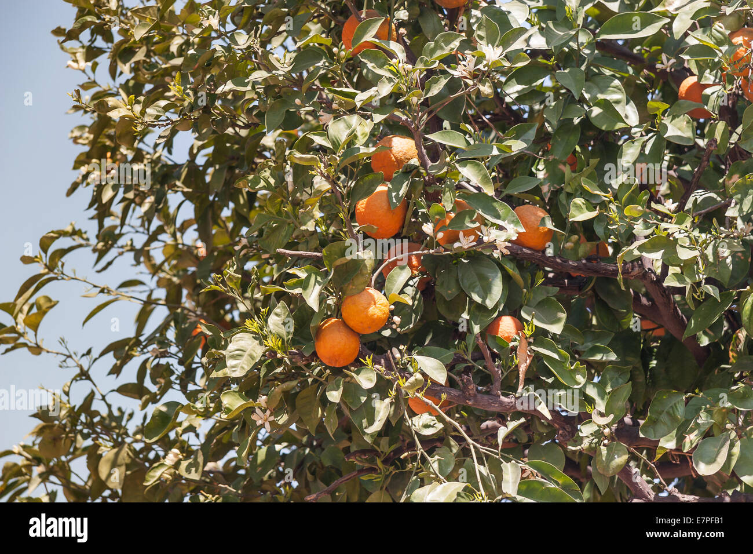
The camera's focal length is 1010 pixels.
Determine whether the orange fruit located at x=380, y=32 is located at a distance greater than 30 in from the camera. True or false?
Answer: True
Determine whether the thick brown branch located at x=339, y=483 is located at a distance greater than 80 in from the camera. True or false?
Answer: False
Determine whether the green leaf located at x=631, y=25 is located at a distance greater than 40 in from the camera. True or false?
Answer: True
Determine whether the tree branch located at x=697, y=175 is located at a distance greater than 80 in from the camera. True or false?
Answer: False
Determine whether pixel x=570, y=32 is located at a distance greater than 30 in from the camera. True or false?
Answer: True
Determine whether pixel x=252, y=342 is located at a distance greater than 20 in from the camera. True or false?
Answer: True
